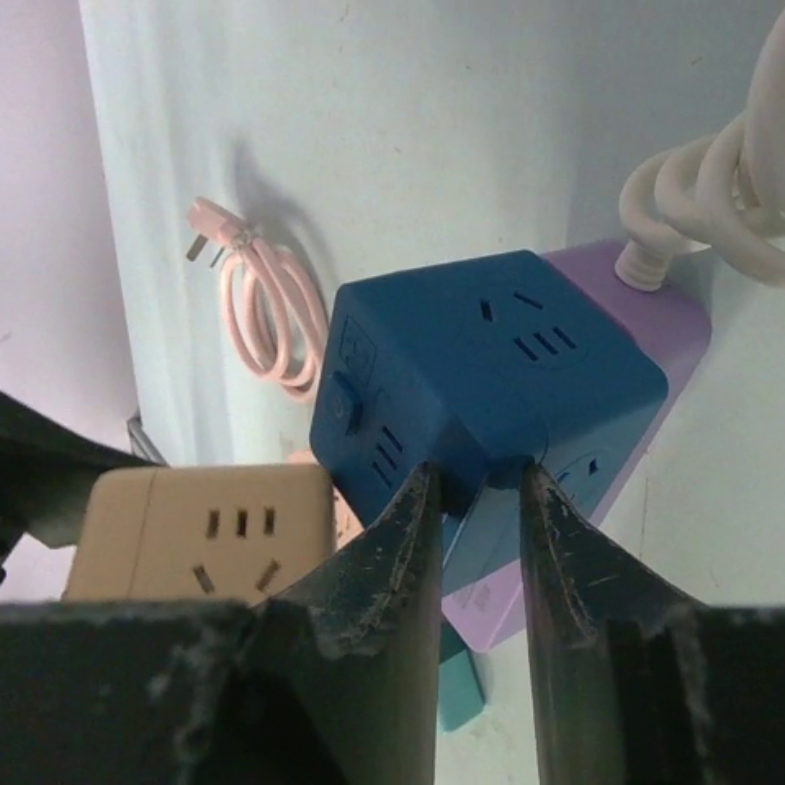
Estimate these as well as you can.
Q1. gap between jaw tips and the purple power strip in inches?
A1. Around 2.7 in

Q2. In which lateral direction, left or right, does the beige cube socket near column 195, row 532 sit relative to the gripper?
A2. Left

